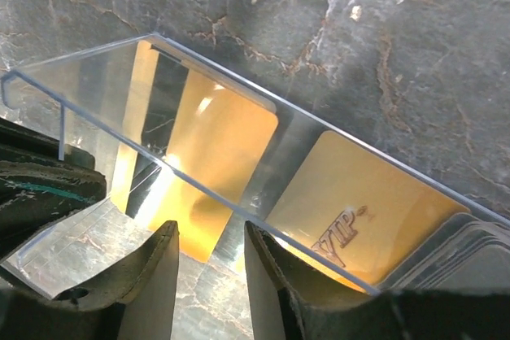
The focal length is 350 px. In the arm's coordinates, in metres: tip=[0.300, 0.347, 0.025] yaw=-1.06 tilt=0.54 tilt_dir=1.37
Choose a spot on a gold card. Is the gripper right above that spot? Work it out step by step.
Gold card: at (356, 209)
Where the gripper would land: (220, 215)
Error right in the image: about 0.054 m
Error up in the image: about 0.019 m
Image right, in the arm's axes = (cos(yaw), sin(yaw)) = (cos(-1.06), sin(-1.06)) = (0.489, -0.872)
Image up, in the arm's axes = (-sin(yaw), cos(yaw)) = (0.872, 0.489)
Move = error right * image right + error up * image up = 0.054 * (0.489, -0.872) + 0.019 * (0.872, 0.489) = (0.043, -0.038) m
New position = tip + move = (0.300, 0.347) + (0.043, -0.038) = (0.343, 0.309) m
Length of the move = sqrt(0.043^2 + (-0.038)^2) = 0.057 m
Lined up (within 0.02 m)? 0.057 >= 0.02, so no
